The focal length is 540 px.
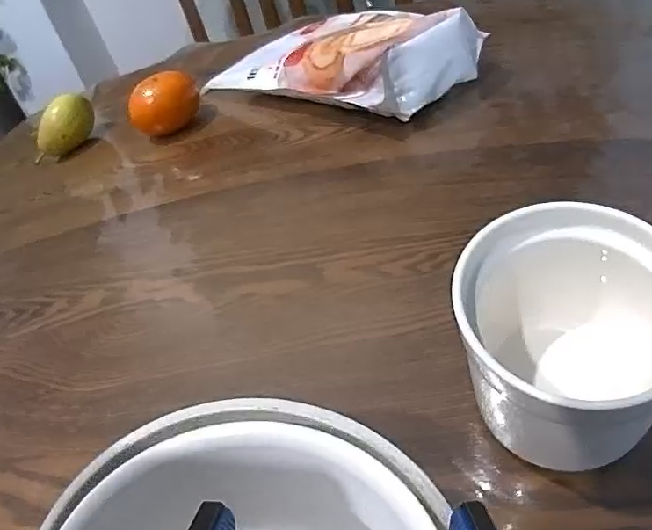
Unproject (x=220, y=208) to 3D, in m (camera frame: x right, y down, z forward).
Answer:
(-0.066, -0.037, 0.338)

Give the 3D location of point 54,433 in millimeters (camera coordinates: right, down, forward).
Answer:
(-139, 80, 242)

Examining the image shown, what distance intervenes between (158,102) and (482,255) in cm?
33.1

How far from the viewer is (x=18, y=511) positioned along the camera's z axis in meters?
0.212

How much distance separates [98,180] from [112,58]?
3.947 feet

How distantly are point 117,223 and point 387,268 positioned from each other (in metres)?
0.206

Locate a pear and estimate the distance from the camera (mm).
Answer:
(64, 123), 460 mm

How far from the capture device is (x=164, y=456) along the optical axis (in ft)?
0.460

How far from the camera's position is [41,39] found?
119.2 cm

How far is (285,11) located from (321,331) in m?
1.119

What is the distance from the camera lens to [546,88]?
362mm

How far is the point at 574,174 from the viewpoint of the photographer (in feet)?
0.936

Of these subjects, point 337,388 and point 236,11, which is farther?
point 236,11

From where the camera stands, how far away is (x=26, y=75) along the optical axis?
125.7cm

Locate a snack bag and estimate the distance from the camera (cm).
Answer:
[365, 60], 32.9 cm

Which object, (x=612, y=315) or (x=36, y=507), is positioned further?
(x=36, y=507)

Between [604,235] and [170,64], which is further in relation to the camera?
[170,64]

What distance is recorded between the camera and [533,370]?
0.194 m

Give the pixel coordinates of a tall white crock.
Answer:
[581,337]

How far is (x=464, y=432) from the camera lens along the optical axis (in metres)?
0.192
